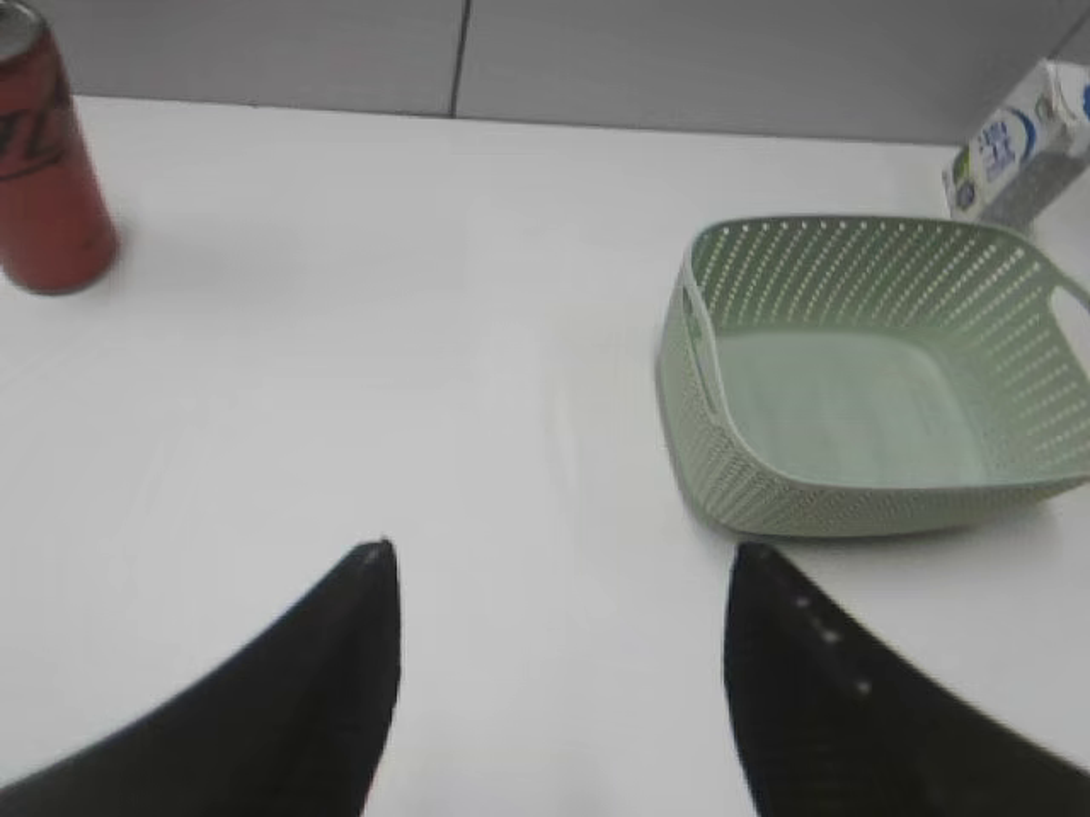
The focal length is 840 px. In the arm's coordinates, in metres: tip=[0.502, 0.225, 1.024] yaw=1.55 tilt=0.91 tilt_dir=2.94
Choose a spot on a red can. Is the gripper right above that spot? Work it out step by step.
Red can: pixel (50, 160)
Spot straight below the gripper: (408, 778)
Error right in the picture ≈ -0.174 m
Error up in the picture ≈ 0.221 m
Picture right, in the arm's axes = (cos(yaw), sin(yaw)) = (cos(1.55), sin(1.55)) = (0.021, 1.000)
Picture up, in the arm's axes = (-sin(yaw), cos(yaw)) = (-1.000, 0.021)
Move = error right × picture right + error up × picture up = -0.174 × (0.021, 1.000) + 0.221 × (-1.000, 0.021) = (-0.225, -0.169) m
New position = tip + move = (0.502, 0.225) + (-0.225, -0.169) = (0.277, 0.056) m
Distance to move = √((-0.225)² + (-0.169)²) = 0.281 m
Lined up (within 0.02 m)? 0.281 ≥ 0.02, so no
